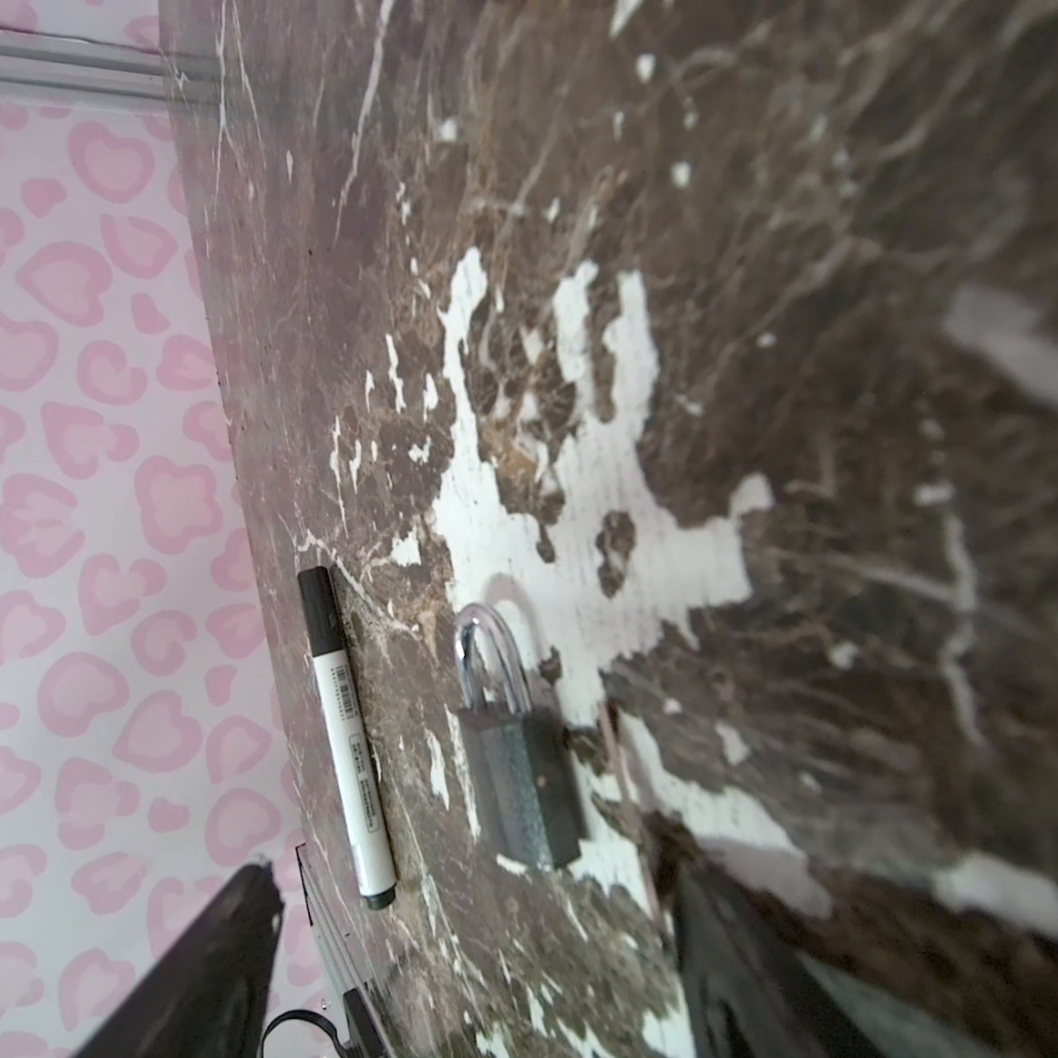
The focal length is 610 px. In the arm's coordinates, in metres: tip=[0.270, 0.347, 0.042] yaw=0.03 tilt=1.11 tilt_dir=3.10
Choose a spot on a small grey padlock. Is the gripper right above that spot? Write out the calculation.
Small grey padlock: pixel (523, 787)
Spot straight below the gripper: (635, 819)
Gap right in the picture ≈ -0.020 m
Gap up in the picture ≈ -0.005 m, after correcting for the viewing angle (in raw pixels, the point is above the landing spot)
Picture right, in the arm's axes = (cos(yaw), sin(yaw)) = (cos(0.03), sin(0.03)) = (1.000, 0.030)
Picture up, in the arm's axes = (-sin(yaw), cos(yaw)) = (-0.030, 1.000)
Move = gap right × picture right + gap up × picture up = -0.020 × (1.000, 0.030) + (-0.005) × (-0.030, 1.000) = (-0.020, -0.006) m
New position = tip + move = (0.270, 0.347) + (-0.020, -0.006) = (0.250, 0.341) m
Distance to move = √((-0.020)² + (-0.006)²) = 0.021 m
Lined up (within 0.02 m)? 0.021 ≥ 0.02, so no
